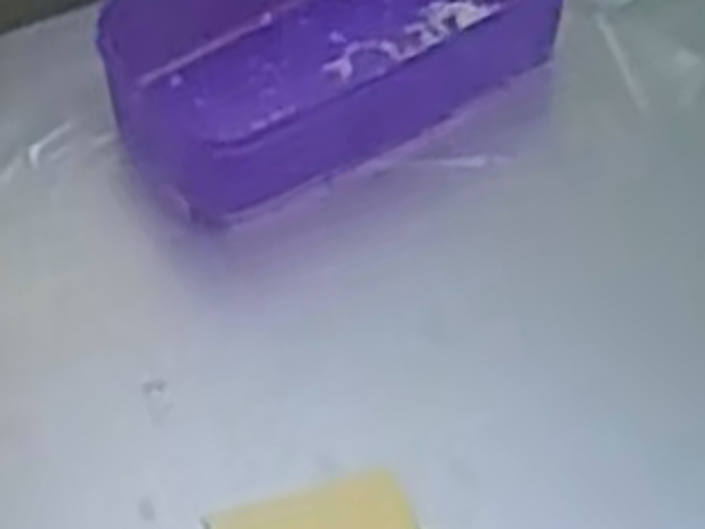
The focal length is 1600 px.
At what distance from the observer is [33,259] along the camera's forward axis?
0.696 meters

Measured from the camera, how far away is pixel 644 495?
0.630m

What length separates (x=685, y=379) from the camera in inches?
26.32

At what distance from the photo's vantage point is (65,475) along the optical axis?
64.5cm

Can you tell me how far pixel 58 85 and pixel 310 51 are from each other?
0.125 metres

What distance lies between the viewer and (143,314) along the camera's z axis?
2.230 ft

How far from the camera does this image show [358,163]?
2.430 feet

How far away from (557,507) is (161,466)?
0.520ft

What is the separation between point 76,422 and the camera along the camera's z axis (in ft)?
2.143

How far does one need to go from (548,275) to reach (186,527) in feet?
0.635

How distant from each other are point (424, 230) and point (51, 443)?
19.0 cm

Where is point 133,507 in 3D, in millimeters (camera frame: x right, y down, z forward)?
(-88, 97, 632)

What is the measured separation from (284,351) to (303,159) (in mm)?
103

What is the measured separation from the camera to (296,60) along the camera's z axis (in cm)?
79.3

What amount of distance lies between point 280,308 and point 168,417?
71mm

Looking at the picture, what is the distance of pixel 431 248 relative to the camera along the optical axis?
70.6cm

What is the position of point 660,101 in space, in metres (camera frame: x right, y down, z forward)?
(0.142, -0.074, 0.756)

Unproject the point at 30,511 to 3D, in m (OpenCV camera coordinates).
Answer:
(-0.131, 0.100, 0.641)
